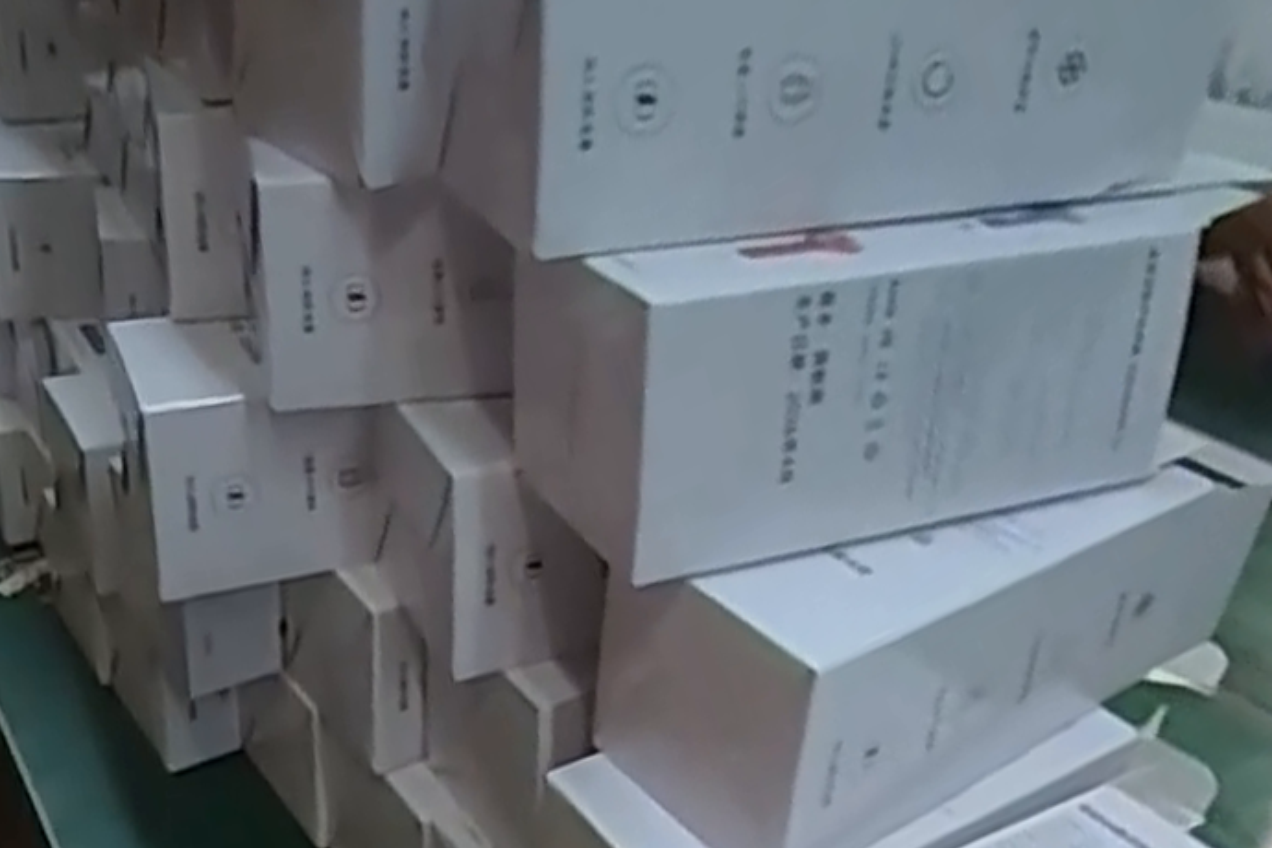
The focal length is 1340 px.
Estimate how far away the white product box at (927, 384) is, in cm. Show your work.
Edges: (513, 431), (1177, 361)
Real span: about 17.4 cm
Span in the image = sqrt((1177 - 513)^2 + (431 - 361)^2) = 668 px
Distance from the camera = focal length * real span / span in the image = 1340 * 17.4 / 668 = 34.9 cm
